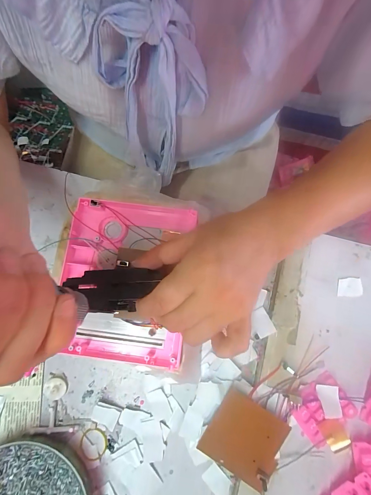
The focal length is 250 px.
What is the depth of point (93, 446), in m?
0.264
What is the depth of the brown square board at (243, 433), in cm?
25.6
